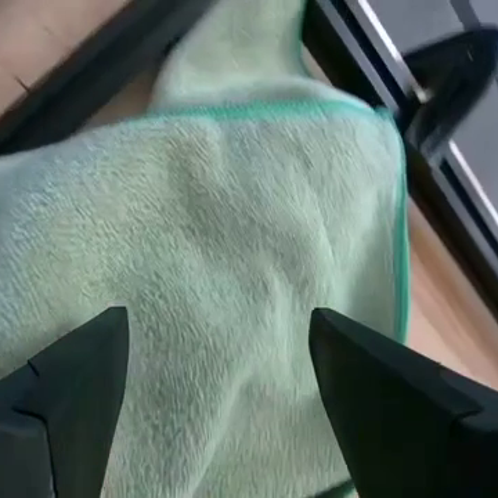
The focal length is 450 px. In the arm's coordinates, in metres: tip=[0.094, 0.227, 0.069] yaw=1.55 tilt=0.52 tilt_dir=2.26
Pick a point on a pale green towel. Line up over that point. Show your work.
Pale green towel: at (154, 251)
Where the gripper would land: (176, 312)
Offset right in the image ~ -0.005 m
Offset up in the image ~ 0.019 m
Image right, in the arm's axes = (cos(yaw), sin(yaw)) = (cos(1.55), sin(1.55)) = (0.021, 1.000)
Image up, in the arm's axes = (-sin(yaw), cos(yaw)) = (-1.000, 0.021)
Move = offset right * image right + offset up * image up = -0.005 * (0.021, 1.000) + 0.019 * (-1.000, 0.021) = (-0.019, -0.005) m
New position = tip + move = (0.094, 0.227) + (-0.019, -0.005) = (0.075, 0.222) m
Distance to move = sqrt((-0.019)**2 + (-0.005)**2) = 0.01965 m
Lined up to begin with (within 0.02 m)? 0.01965 < 0.02, so yes
